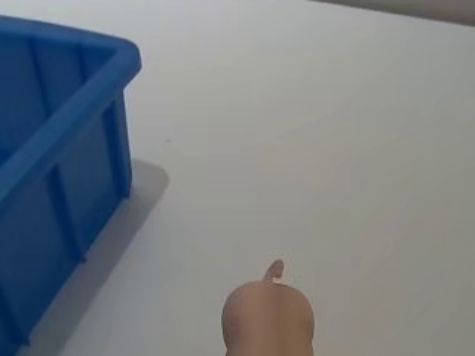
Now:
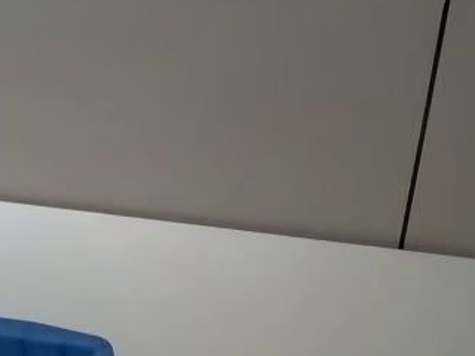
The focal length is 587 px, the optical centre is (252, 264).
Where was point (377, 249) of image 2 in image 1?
[456, 27]
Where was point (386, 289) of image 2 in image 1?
[464, 67]
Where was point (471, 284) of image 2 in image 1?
out of view
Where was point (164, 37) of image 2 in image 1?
out of view
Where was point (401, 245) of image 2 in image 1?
out of view
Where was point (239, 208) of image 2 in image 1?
out of view
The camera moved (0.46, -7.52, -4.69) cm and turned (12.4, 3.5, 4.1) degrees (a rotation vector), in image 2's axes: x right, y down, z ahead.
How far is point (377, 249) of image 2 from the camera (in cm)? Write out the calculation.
Same point in image 1: (456, 27)
Lens distortion: small
Without the rotation = (456, 27) rotated by (-12.4, -3.5, -4.1) degrees = (394, 156)
Parallax in y = 156 − 249 = -93 px
Pixels from centre = 156 − 264 = -108 px
Depth = (focal length × move down − pixels from centre × move ahead) ÷ parallax = (587 × (-7.52) − (-108) × (-4.69)) ÷ (-93) = (-4414.24 − 506.52) ÷ (-93) = -4920.76 ÷ (-93) = 52.9 cm
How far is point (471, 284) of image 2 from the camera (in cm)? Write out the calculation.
Same point in image 1: out of view, so can't triangulate
Depth by eye ≈ 48.2 cm
